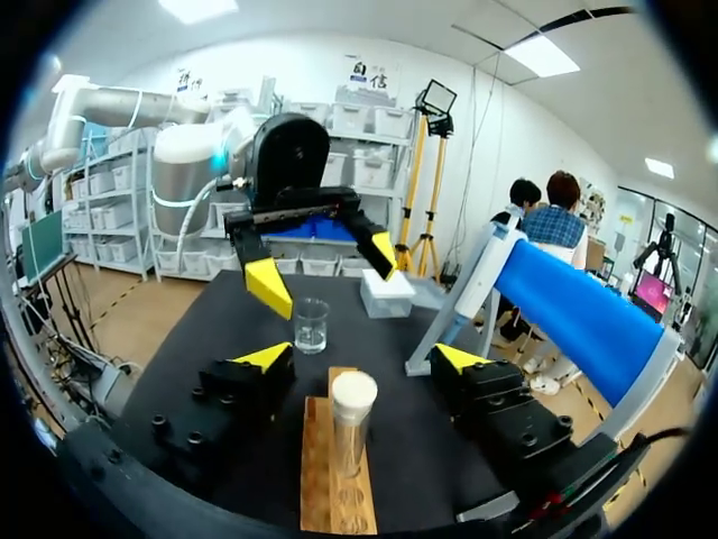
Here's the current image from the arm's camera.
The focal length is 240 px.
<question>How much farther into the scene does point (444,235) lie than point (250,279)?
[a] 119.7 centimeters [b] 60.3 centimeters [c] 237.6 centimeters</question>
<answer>c</answer>
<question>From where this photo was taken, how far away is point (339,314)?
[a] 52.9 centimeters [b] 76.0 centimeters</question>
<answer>a</answer>
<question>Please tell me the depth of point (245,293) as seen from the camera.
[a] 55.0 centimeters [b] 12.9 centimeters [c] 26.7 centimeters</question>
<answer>a</answer>
